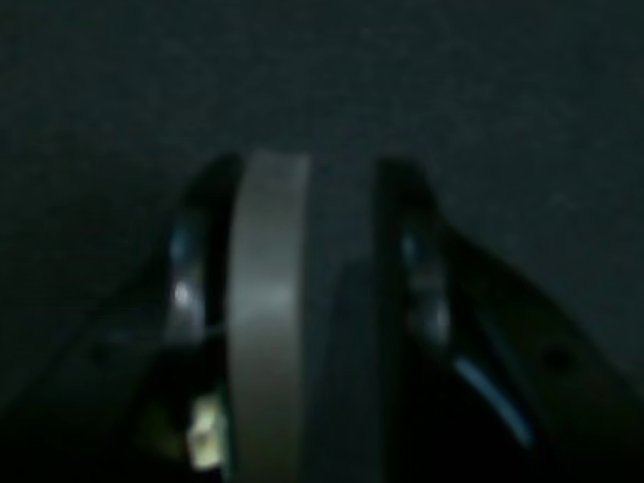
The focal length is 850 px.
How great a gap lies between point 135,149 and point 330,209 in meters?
0.045

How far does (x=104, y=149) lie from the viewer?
190 mm

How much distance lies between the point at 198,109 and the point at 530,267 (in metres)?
0.082

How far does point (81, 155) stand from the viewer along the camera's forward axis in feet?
0.623

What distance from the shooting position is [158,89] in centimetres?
18.9

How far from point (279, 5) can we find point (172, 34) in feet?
0.080

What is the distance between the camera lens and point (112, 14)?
7.44 inches

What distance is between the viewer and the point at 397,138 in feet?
0.624

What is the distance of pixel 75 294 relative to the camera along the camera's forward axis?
0.191 m

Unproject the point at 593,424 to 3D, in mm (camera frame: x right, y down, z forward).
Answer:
(23, 15, 70)

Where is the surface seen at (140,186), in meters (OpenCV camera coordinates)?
(-0.040, -0.012, 0.190)

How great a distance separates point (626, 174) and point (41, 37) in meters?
0.133

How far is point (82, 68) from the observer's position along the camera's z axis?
189 millimetres

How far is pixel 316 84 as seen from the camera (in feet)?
0.622

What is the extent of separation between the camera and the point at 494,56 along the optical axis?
190mm

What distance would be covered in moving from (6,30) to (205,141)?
0.049 m

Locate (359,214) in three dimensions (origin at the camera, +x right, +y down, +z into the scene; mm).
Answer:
(8, -6, 190)
